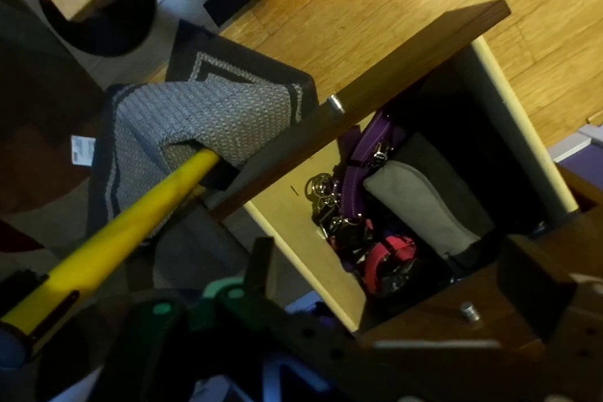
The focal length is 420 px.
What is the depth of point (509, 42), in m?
1.234
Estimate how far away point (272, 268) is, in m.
0.142
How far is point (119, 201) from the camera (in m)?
1.449
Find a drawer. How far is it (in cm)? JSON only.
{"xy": [297, 157], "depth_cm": 43.1}
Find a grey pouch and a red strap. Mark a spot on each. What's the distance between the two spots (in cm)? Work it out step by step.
Grey pouch: pixel (417, 186), depth: about 53.6 cm
Red strap: pixel (403, 250), depth: about 58.7 cm
Gap across the image: about 8.8 cm
Depth gap = 58.7 - 53.6 = 5.1 cm
Total distance = sqrt(gap across the image^2 + depth gap^2) = sqrt(8.8^2 + 5.1^2) = 10.2 cm
